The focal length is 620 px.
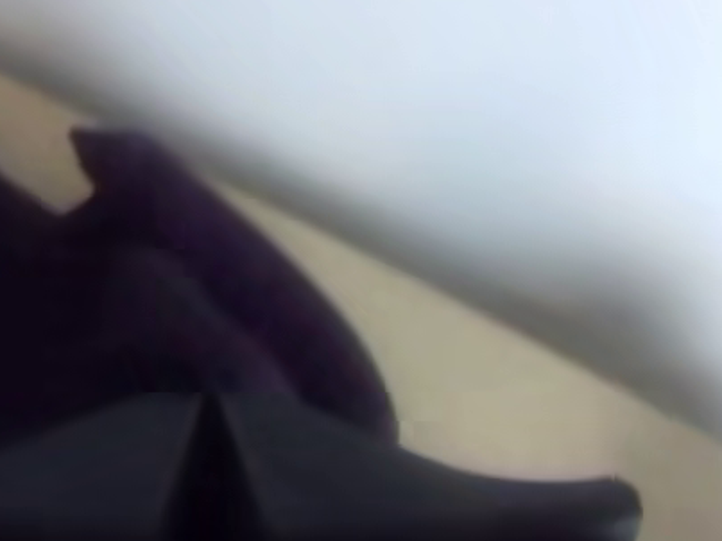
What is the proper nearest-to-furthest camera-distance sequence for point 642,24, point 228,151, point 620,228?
point 642,24 < point 620,228 < point 228,151

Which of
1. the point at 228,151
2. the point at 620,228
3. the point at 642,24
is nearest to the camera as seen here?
the point at 642,24

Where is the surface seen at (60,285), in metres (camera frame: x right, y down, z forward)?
(-0.133, 0.008, 0.252)

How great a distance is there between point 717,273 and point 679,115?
13.0 centimetres

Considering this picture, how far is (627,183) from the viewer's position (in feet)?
1.313

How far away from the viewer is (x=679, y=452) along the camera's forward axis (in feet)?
1.075

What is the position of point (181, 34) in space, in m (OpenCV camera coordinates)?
(-0.138, -0.189, 0.451)

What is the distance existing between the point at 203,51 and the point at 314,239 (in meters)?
0.207

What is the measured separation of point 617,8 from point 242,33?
0.271 m

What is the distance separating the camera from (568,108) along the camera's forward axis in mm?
384

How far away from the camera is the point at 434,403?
0.998 ft

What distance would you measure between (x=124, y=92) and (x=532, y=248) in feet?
1.238

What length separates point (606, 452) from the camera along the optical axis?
0.314 metres

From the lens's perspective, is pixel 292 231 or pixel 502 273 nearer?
pixel 292 231

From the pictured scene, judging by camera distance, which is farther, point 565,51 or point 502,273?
point 502,273

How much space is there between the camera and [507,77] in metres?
0.387

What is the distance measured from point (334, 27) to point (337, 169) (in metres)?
0.118

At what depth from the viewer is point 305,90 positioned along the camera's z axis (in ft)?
1.471

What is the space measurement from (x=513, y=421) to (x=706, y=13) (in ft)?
0.858

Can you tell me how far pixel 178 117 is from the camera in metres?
0.508

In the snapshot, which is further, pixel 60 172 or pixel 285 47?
pixel 285 47

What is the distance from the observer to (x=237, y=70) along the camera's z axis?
0.457 m

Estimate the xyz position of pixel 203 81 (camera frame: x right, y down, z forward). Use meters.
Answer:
(-0.125, -0.155, 0.474)
